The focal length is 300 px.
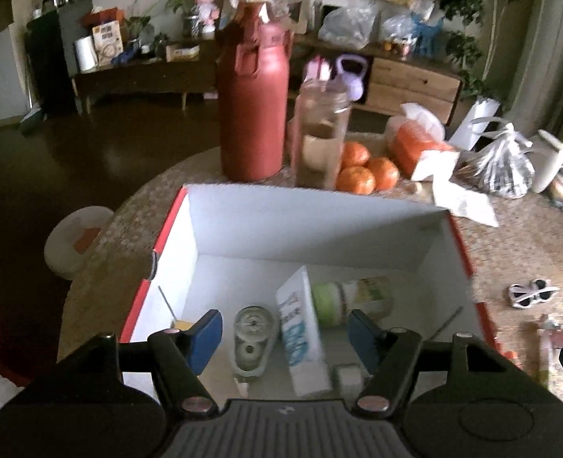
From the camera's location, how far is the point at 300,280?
29.4 cm

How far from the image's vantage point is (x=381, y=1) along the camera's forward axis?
1285 mm

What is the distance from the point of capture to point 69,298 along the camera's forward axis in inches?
12.04

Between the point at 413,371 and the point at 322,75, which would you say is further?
the point at 322,75

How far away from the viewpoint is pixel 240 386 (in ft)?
0.804

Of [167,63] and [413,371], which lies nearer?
[413,371]

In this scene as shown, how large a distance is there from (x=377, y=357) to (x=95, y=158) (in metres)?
1.790

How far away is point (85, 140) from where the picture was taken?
5.205 ft

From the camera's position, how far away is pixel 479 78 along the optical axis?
1.312 metres

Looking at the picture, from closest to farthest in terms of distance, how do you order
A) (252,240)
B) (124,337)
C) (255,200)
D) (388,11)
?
(124,337), (255,200), (252,240), (388,11)

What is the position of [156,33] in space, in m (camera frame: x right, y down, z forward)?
(-0.857, -1.352, 1.627)

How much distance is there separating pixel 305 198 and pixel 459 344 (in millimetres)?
227

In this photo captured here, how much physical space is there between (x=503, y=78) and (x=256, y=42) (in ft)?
5.945

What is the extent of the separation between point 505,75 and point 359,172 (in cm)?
170.9

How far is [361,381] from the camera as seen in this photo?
0.226m

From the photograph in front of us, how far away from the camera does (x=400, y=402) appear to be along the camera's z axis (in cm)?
5.8

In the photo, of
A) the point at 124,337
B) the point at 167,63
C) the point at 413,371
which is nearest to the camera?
the point at 413,371

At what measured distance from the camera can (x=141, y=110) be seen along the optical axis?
181.3 cm

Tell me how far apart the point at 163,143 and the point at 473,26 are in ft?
6.229

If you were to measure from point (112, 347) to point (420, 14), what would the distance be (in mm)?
1887

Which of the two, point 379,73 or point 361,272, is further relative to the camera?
point 379,73

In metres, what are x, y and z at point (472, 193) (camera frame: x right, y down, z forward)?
(0.361, -0.071, 0.487)

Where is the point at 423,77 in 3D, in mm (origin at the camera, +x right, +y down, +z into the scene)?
(754, -819, 1340)
